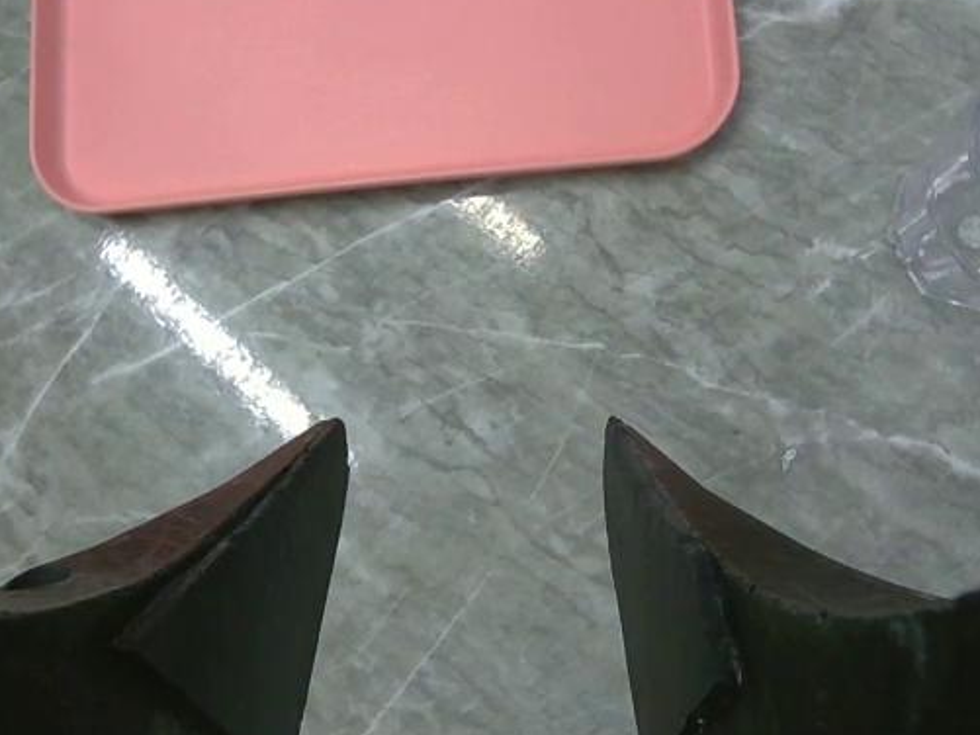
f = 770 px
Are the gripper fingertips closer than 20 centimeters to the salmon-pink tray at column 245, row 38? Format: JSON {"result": false}
